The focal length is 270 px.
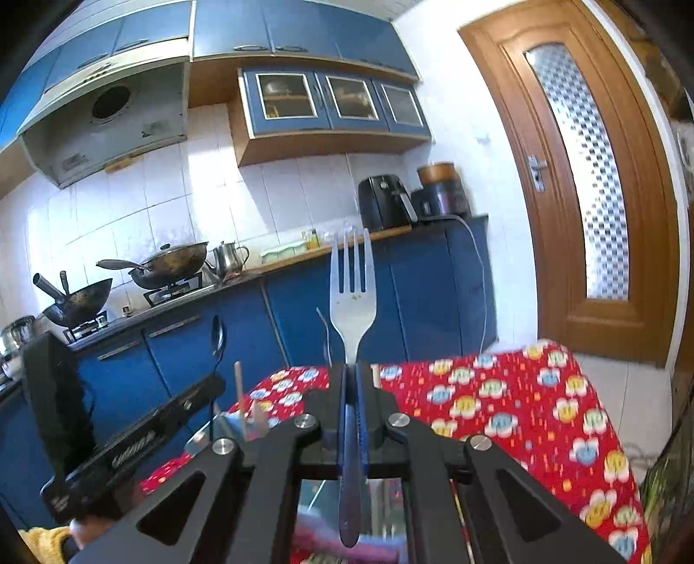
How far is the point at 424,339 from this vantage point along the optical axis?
3.664 ft

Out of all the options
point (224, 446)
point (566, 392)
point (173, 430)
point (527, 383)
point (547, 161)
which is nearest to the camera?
point (224, 446)

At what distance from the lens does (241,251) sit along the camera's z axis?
1091 mm

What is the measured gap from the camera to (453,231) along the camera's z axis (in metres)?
1.17

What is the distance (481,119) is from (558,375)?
1412 mm

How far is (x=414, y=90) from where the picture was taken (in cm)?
127.1

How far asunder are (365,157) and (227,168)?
0.83 metres

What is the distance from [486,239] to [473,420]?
135.6 centimetres

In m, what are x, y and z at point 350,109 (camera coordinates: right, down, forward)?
(0.010, -0.939, 1.057)

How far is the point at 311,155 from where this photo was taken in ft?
4.19

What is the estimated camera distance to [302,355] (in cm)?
82.3

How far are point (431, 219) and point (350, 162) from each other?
23.68 inches

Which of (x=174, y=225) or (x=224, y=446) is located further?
(x=174, y=225)

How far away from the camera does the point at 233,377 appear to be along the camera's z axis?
0.71m

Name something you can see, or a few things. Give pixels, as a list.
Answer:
- white fork (351, 290)
- spoon (218, 338)

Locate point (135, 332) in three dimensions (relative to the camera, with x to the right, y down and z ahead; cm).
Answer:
(-57.9, 8.3, 54.8)

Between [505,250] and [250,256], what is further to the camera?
[505,250]

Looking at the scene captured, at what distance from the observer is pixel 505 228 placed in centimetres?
123.1
